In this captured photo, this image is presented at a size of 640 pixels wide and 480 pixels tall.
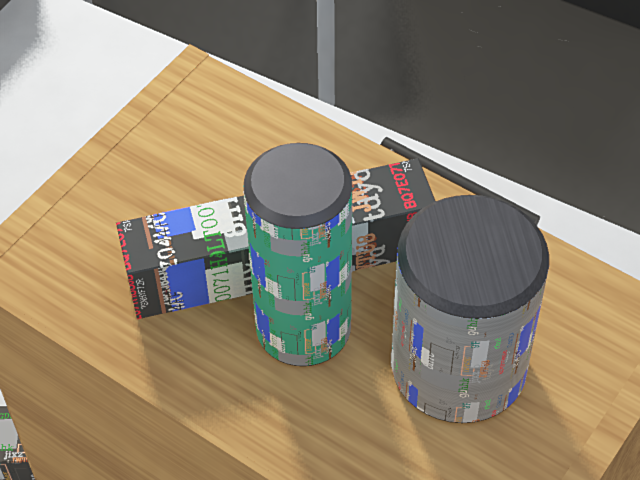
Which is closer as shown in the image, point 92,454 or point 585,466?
point 585,466

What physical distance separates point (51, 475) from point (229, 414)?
10.81 inches

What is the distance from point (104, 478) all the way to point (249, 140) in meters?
0.240

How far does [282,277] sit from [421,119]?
5.645 feet

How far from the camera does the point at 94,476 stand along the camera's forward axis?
2.991 ft

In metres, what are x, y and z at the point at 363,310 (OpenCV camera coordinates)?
(0.025, 0.040, 0.786)

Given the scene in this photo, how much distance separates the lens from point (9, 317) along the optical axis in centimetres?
79.5

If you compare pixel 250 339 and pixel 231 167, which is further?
pixel 231 167

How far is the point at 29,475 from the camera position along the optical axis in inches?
41.16

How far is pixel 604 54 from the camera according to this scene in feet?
8.120

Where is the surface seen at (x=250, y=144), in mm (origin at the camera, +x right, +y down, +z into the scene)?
(-43, -59, 861)

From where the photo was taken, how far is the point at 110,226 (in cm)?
82.4

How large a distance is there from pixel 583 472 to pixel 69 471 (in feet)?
1.233

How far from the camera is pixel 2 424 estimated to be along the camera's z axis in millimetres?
1046

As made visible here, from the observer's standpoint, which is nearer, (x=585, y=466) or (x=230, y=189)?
(x=585, y=466)

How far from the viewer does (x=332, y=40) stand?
227.9 centimetres

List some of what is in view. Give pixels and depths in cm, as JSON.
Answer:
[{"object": "can", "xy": [300, 251], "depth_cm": 67.4}]

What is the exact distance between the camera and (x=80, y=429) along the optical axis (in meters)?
0.860
